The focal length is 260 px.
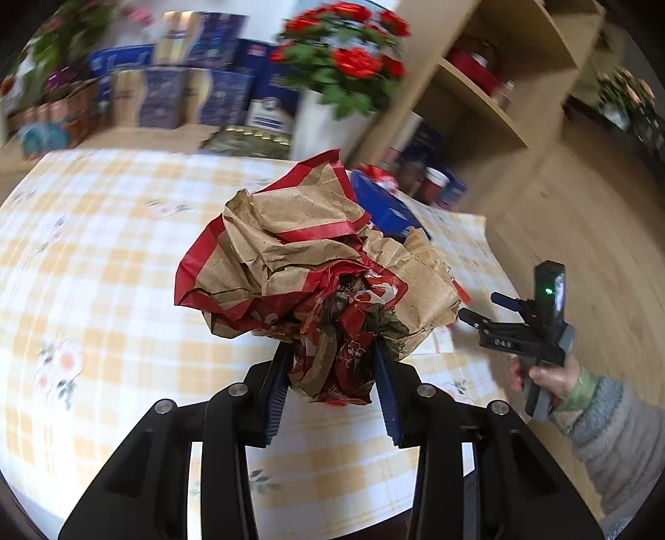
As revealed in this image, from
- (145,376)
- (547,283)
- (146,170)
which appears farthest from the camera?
(146,170)

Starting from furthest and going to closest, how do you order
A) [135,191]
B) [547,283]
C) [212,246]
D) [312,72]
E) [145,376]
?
1. [312,72]
2. [135,191]
3. [547,283]
4. [145,376]
5. [212,246]

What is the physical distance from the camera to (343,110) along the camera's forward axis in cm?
37.0

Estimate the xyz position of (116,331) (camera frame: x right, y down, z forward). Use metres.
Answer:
(-0.198, 0.051, 0.171)

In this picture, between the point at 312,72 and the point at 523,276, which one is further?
the point at 523,276

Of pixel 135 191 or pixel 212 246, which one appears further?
pixel 135 191

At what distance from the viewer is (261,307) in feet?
0.357

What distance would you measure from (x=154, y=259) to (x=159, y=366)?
12.4 cm

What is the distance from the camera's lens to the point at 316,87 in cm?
40.1

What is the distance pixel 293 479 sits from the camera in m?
0.161

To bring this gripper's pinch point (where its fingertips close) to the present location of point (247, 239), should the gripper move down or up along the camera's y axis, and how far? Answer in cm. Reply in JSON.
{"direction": "up", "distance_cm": 5.1}

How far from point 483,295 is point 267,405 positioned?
54.3 centimetres

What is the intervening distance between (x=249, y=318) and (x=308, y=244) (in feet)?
0.138

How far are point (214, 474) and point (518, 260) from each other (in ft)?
2.942

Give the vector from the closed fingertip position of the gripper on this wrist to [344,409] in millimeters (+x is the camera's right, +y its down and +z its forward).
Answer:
(14, 94, 92)

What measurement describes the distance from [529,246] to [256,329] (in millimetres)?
856

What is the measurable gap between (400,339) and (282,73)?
0.727m

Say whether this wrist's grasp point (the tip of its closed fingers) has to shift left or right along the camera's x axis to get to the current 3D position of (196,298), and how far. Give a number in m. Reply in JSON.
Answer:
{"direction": "left", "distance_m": 0.057}

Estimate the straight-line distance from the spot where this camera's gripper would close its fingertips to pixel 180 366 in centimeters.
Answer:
14.8

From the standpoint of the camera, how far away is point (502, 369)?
35.7 cm

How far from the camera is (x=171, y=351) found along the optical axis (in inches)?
7.44

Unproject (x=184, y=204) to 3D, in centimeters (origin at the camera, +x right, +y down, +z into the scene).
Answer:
(-20.3, -9.9, 30.5)

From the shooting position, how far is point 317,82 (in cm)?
37.4

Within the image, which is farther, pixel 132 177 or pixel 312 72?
pixel 312 72

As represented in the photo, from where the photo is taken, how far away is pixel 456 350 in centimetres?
33.9

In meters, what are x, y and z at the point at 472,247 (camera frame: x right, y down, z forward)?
(0.398, -0.081, 0.634)

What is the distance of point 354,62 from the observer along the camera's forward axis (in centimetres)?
30.7
